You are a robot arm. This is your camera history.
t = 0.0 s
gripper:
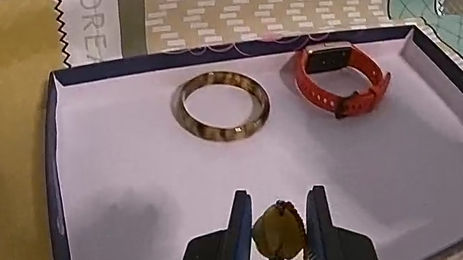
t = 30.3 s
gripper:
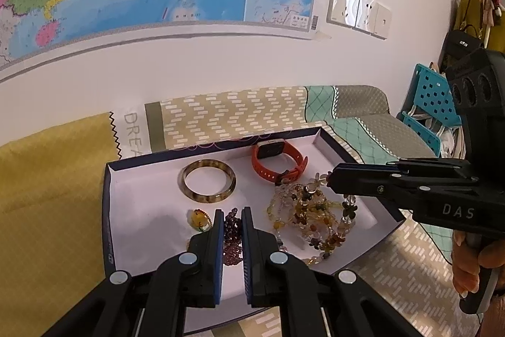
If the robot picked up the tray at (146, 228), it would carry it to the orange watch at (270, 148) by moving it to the right in the frame.
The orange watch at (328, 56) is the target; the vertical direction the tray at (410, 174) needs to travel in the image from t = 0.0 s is up.
